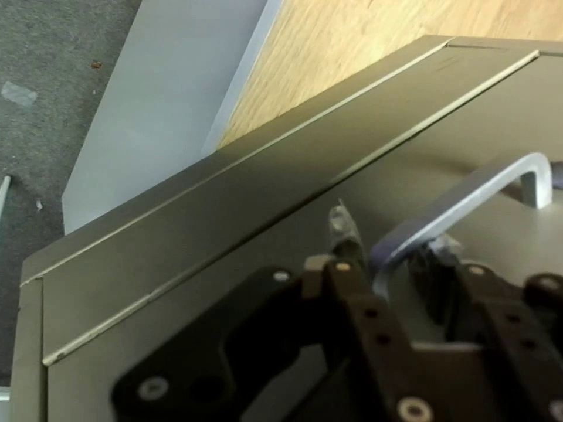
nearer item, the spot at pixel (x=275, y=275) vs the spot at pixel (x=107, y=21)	the spot at pixel (x=275, y=275)
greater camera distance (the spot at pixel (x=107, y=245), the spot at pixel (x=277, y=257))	the spot at pixel (x=107, y=245)
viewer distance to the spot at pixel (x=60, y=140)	108 centimetres
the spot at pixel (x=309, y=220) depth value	21 centimetres
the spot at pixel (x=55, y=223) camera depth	115 centimetres
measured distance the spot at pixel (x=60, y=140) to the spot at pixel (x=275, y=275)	112 centimetres
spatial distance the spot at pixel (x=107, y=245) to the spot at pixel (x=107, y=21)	94 centimetres
